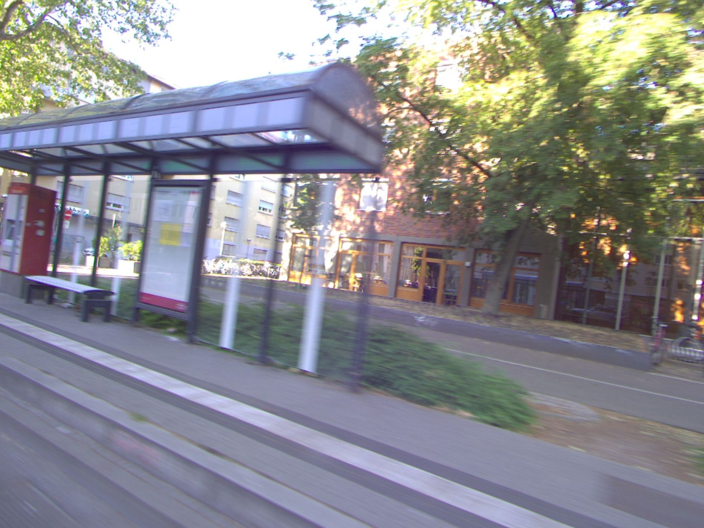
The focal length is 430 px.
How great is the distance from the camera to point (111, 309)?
673 centimetres

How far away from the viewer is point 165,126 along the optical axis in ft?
14.1

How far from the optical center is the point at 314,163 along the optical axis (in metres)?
5.05

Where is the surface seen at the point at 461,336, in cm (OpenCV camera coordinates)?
(300, 190, 1183)

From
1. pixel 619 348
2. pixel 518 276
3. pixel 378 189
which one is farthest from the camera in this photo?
pixel 518 276

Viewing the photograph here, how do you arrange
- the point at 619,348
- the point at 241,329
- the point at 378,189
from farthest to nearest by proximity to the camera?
1. the point at 619,348
2. the point at 241,329
3. the point at 378,189

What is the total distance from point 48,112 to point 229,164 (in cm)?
289

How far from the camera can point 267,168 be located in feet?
17.1

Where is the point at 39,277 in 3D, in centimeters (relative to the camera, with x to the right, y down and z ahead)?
(-568, 25, 787)

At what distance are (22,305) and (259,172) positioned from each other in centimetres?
497

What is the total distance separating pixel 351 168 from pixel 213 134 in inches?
59.8

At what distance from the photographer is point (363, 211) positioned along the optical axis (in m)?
24.7

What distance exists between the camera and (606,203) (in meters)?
16.7

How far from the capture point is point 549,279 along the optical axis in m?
19.5

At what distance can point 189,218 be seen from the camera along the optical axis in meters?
6.02

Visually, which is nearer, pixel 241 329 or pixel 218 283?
pixel 241 329

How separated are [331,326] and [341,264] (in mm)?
19681

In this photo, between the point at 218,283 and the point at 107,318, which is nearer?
the point at 107,318

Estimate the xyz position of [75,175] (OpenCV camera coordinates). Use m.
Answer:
(-4.94, -1.52, 7.79)

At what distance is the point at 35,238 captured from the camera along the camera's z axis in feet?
25.5

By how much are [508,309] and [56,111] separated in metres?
18.9

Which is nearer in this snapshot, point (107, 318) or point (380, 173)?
point (380, 173)

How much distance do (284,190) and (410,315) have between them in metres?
8.24
